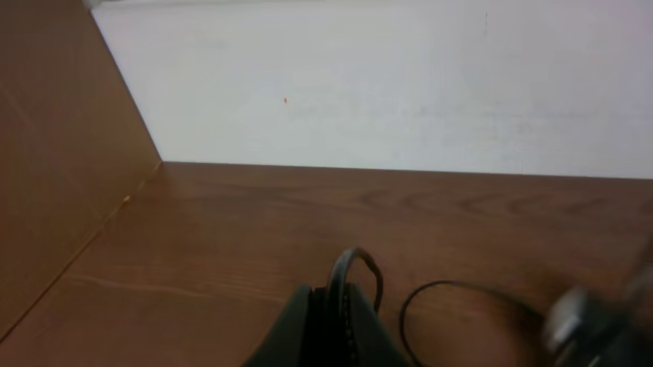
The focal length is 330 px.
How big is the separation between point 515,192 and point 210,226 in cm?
61.7

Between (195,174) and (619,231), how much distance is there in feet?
2.83

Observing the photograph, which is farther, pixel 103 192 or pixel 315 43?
pixel 103 192

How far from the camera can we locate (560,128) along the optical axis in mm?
632

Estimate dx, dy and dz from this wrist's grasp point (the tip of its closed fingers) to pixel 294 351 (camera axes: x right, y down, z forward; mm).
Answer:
(-5, -4, -36)

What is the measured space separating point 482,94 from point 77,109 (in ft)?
2.45

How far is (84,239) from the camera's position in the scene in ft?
2.06

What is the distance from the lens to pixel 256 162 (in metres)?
0.80

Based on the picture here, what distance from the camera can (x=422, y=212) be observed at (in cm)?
64.4

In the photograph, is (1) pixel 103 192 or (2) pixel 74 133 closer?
(2) pixel 74 133

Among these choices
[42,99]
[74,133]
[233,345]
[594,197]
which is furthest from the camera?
[594,197]

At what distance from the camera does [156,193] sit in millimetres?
745

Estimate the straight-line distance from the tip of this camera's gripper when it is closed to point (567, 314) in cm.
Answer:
28.7

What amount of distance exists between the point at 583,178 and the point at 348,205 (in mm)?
496

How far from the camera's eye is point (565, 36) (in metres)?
0.53

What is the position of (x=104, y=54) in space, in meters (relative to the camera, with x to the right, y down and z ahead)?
(-0.445, -0.257, 0.651)

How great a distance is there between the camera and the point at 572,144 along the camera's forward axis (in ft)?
2.13

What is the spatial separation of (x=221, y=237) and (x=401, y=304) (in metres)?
0.35

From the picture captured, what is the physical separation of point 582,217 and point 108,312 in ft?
2.75

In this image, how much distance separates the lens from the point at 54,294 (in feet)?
1.82

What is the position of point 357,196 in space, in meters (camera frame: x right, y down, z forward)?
(0.060, 0.026, 0.693)

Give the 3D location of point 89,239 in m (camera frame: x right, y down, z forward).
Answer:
(-0.466, 0.108, 0.638)

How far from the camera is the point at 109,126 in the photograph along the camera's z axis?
673 millimetres

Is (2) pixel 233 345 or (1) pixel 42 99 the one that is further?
(1) pixel 42 99

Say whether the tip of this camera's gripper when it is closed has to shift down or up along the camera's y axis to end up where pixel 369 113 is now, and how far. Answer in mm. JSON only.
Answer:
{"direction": "up", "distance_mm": 176}

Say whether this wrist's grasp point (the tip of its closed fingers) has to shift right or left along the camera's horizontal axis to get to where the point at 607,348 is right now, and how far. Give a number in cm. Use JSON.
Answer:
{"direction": "right", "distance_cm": 24.4}

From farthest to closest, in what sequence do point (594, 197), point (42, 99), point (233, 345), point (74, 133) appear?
point (594, 197) → point (74, 133) → point (42, 99) → point (233, 345)
